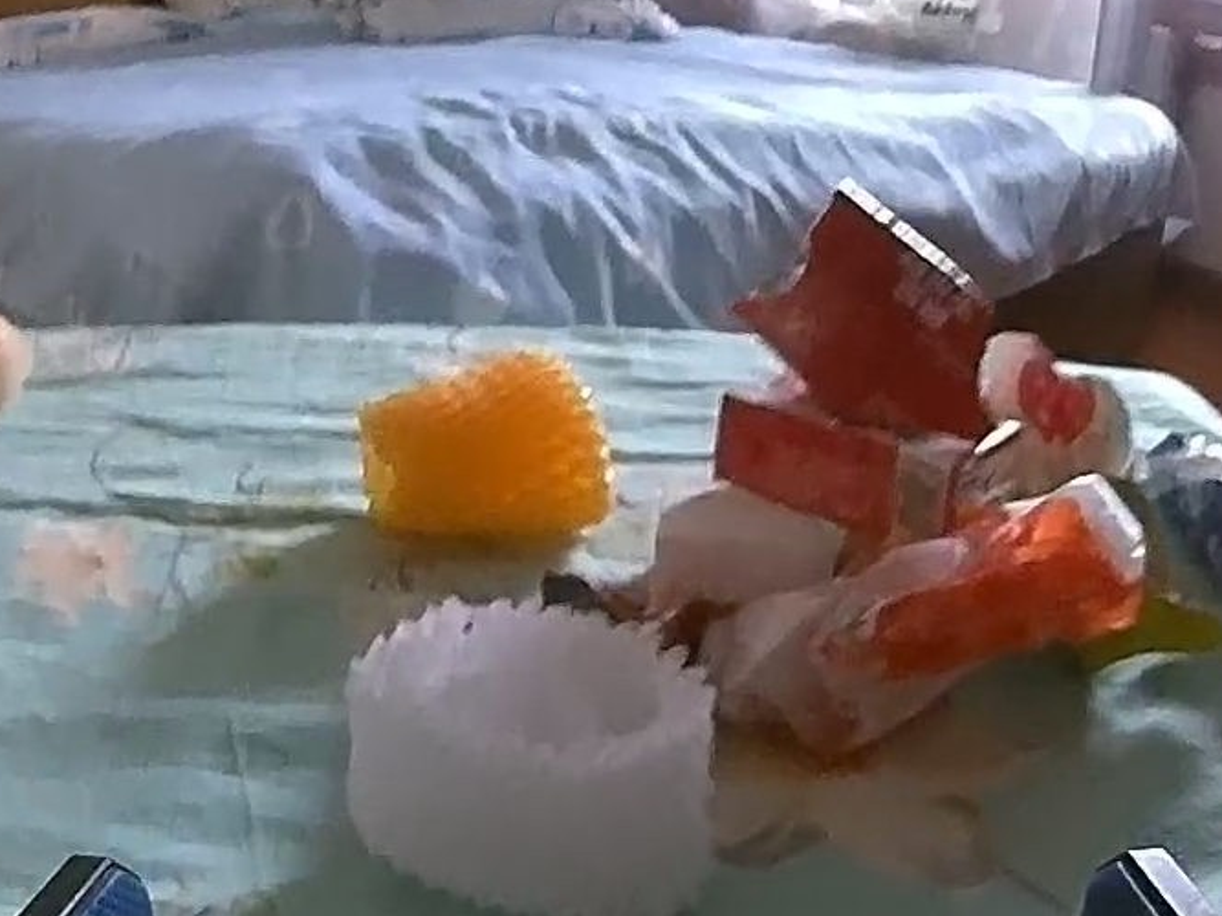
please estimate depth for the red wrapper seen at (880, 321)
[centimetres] around 31.5cm
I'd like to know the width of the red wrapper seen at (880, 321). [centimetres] around 7.1cm
